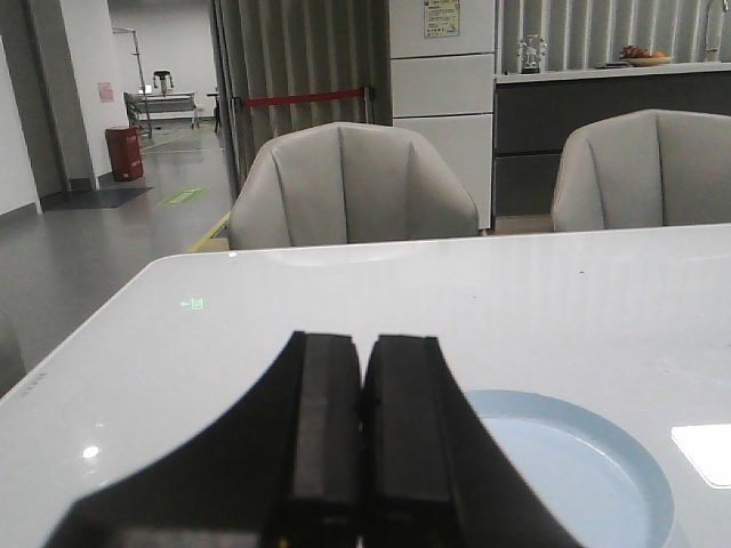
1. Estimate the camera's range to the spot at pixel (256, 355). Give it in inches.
Approx. 22.4 in
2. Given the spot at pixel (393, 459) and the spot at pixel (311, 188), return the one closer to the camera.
The spot at pixel (393, 459)
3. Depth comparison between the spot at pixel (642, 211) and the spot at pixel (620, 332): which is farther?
The spot at pixel (642, 211)
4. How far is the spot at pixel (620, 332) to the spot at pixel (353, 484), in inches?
Approx. 22.2 in
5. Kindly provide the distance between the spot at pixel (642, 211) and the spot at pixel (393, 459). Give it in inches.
Approx. 44.5 in
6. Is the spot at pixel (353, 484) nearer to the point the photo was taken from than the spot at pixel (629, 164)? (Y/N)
Y
